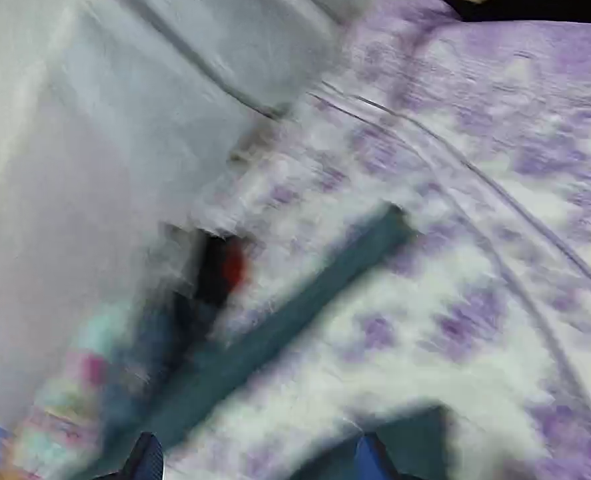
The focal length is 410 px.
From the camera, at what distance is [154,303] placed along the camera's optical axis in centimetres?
59.4

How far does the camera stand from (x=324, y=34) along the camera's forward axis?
0.77m

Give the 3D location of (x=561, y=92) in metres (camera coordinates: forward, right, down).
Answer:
(0.289, 0.230, -0.144)

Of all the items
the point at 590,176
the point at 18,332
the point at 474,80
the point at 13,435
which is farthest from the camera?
the point at 13,435

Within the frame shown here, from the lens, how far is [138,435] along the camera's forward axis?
465mm

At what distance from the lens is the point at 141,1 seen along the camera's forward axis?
2.454 ft

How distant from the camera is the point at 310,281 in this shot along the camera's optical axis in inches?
16.21

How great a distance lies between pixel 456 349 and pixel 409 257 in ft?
0.39

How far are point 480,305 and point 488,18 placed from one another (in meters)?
0.47

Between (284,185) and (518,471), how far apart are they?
643mm

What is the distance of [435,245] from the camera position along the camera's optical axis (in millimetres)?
285

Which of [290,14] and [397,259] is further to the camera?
[290,14]

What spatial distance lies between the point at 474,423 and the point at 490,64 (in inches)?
18.01

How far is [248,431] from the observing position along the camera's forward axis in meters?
0.29

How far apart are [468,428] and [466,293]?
3.50 inches

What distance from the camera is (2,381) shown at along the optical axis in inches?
43.86

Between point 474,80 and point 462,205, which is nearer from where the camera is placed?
point 462,205

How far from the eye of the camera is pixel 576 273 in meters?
0.16

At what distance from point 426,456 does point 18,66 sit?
1161mm

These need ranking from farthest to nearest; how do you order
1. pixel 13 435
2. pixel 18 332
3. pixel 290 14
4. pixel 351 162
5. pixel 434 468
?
pixel 13 435, pixel 18 332, pixel 290 14, pixel 351 162, pixel 434 468

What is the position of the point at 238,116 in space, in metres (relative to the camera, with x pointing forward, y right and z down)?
(0.820, -0.110, -0.259)

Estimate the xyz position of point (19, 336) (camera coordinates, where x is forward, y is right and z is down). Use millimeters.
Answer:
(1066, -875, 263)
